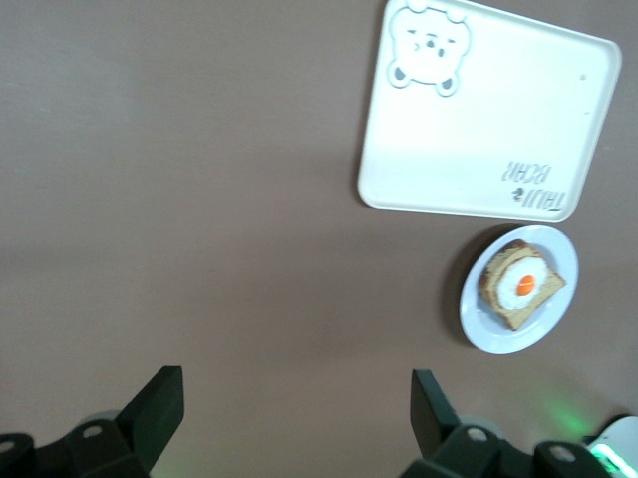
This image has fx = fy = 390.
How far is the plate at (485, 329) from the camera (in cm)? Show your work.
Actual size ≈ 22.3 cm
Edges: (469, 339), (569, 239)
Size in pixels = √((569 − 469)² + (339 − 239)²) = 141 px
Depth = focal length × actual size / size in pixels = 390 × 22.3 / 141 = 61.7 cm
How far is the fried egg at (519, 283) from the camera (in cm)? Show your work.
Actual size ≈ 9.0 cm
Edges: (505, 308), (536, 256)
Size in pixels = √((536 − 505)² + (308 − 256)²) = 61 px
Depth = focal length × actual size / size in pixels = 390 × 9.0 / 61 = 57.5 cm
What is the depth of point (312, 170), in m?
0.490
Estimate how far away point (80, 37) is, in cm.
38.3
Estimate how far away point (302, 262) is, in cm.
52.3
